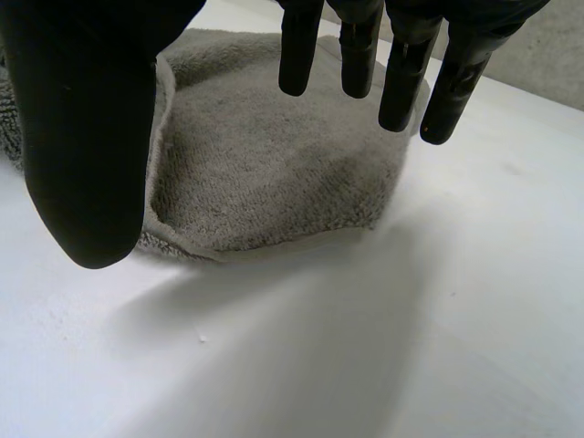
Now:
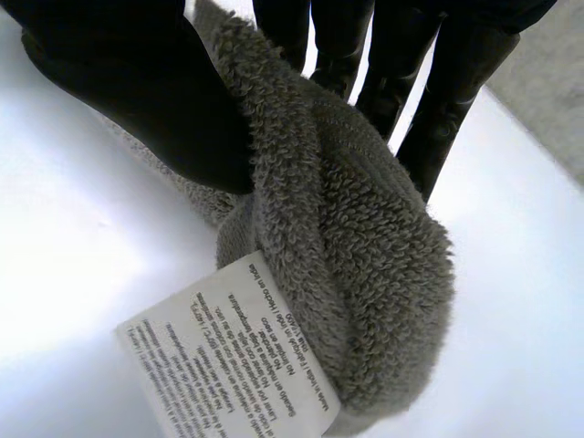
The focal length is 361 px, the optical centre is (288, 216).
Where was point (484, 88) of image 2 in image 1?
[509, 86]
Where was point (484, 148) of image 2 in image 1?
[552, 135]
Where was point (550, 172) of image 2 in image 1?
out of view
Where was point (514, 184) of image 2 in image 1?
out of view
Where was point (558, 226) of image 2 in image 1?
out of view
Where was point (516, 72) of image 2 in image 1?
[538, 59]
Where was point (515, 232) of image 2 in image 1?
out of view
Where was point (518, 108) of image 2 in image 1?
[556, 91]
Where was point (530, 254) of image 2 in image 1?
out of view
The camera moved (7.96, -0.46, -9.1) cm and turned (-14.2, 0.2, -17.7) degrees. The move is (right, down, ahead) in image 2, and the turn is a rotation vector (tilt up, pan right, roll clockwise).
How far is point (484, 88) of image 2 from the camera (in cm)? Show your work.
Same point in image 1: (509, 86)
Lens distortion: small
Corrected for the turn = (509, 86) rotated by (14.2, -0.2, 17.7) degrees = (577, 61)
Parallax in x = 577 - 484 = 93 px
Pixels from centre = 577 - 288 = 289 px
Depth = (focal length * move right - pixels from centre * move ahead) / parallax = (361 * 7.96 - 289 * (-9.1)) / 93 = (2873.56 - (-2629.9)) / 93 = 5503.46 / 93 = 59.2 cm
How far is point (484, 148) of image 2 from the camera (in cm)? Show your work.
Same point in image 1: (552, 135)
Lens distortion: small
Corrected for the turn = (552, 135) rotated by (14.2, -0.2, 17.7) degrees = (593, 129)
Parallax in x = 593 - 484 = 109 px
Pixels from centre = 593 - 288 = 305 px
Depth = (focal length * move right - pixels from centre * move ahead) / parallax = (361 * 7.96 - 305 * (-9.1)) / 109 = (2873.56 - (-2775.5)) / 109 = 5649.06 / 109 = 51.8 cm
